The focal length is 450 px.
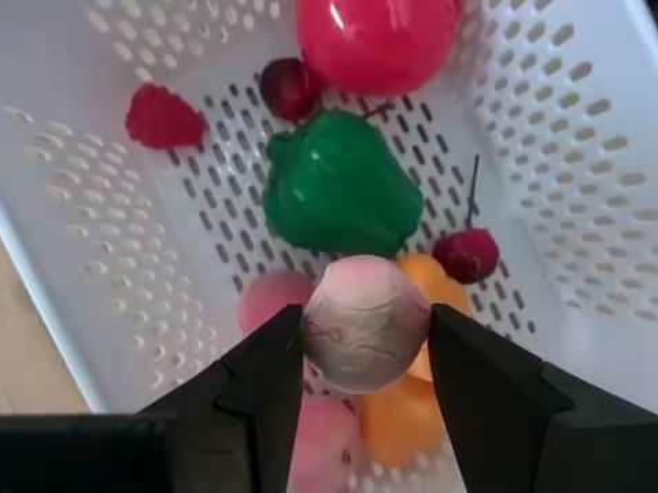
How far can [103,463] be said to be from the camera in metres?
0.034

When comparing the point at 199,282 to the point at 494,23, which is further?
the point at 199,282

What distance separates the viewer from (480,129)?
176 millimetres

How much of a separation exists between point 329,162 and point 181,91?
7.8cm

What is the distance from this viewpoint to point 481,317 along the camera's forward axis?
182 millimetres

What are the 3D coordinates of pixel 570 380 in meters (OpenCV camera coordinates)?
(0.037, 0.021, 0.068)

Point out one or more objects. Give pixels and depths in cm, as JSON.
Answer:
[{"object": "round pinkish ball", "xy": [363, 325], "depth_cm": 9.8}]

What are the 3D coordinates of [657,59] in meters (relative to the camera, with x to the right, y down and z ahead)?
(0.075, -0.043, 0.100)

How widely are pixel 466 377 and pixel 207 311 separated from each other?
4.68 inches

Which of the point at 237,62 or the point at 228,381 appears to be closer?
the point at 228,381

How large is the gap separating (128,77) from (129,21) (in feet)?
0.085

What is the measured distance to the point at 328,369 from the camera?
0.333 feet

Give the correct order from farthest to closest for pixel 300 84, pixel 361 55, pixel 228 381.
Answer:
1. pixel 300 84
2. pixel 361 55
3. pixel 228 381

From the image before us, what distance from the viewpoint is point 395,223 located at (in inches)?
5.83

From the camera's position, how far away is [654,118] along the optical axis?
107 millimetres

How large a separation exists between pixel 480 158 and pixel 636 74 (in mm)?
74

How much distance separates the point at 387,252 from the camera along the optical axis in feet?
0.505

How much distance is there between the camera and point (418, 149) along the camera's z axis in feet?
0.594
